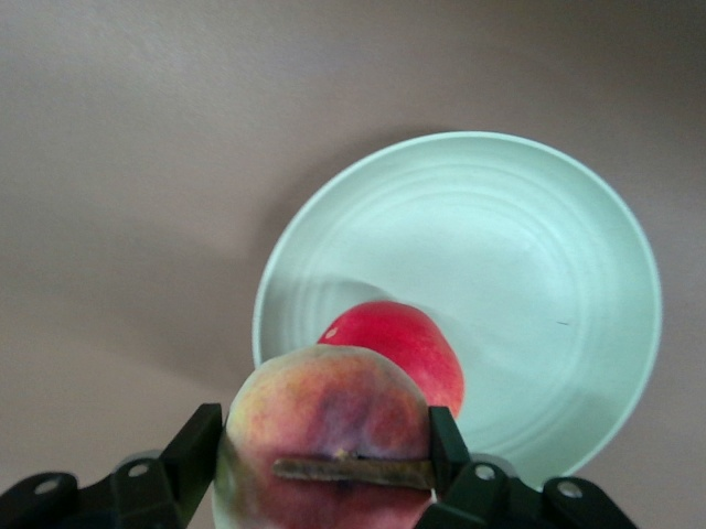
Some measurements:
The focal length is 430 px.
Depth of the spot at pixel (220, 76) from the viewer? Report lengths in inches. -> 8.9 inches
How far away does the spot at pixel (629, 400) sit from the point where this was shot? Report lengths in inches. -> 9.6 inches
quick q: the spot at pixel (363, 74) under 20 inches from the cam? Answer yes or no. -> yes
